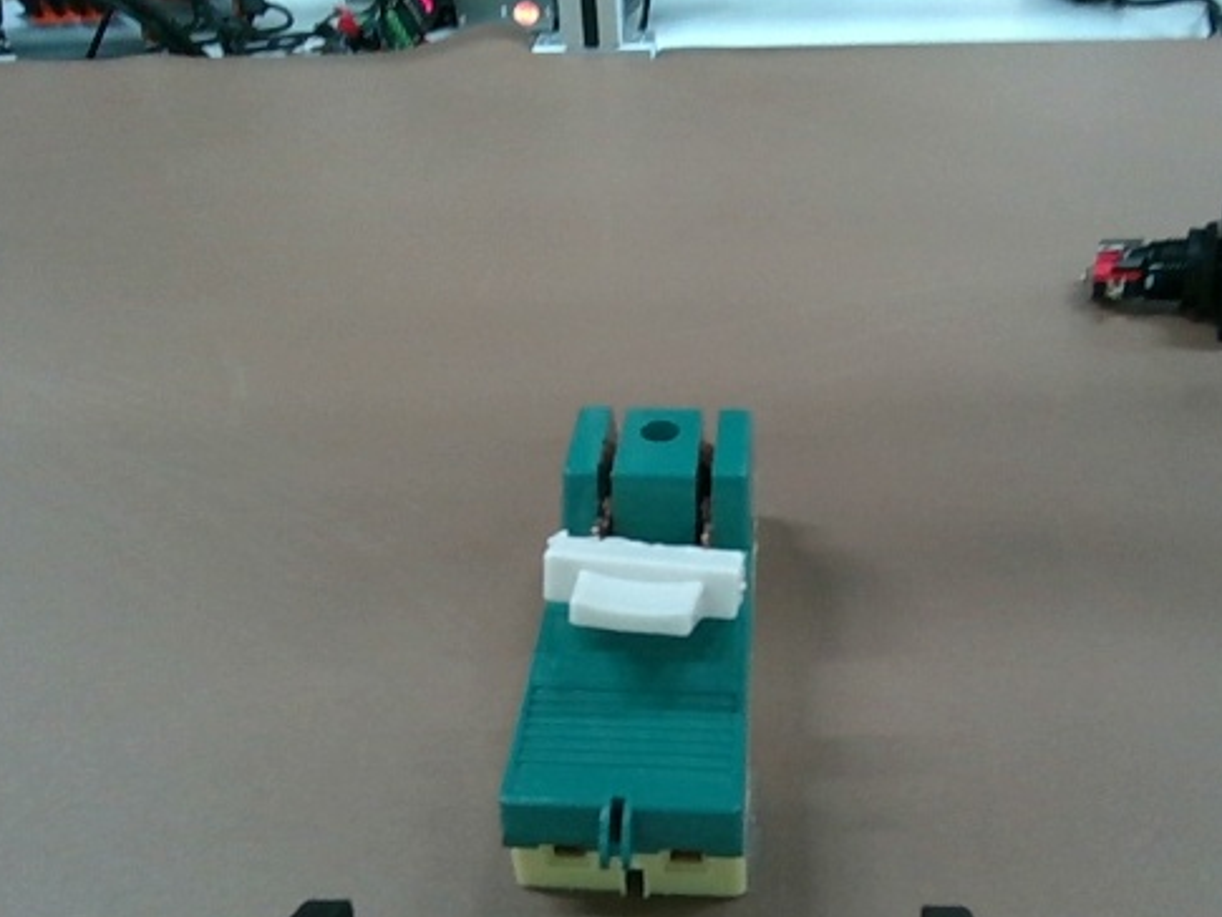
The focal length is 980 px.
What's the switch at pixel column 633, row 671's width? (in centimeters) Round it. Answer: 4 cm.
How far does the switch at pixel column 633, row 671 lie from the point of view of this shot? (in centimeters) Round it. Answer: 19 cm.
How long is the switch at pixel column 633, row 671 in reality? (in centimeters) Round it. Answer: 11 cm.
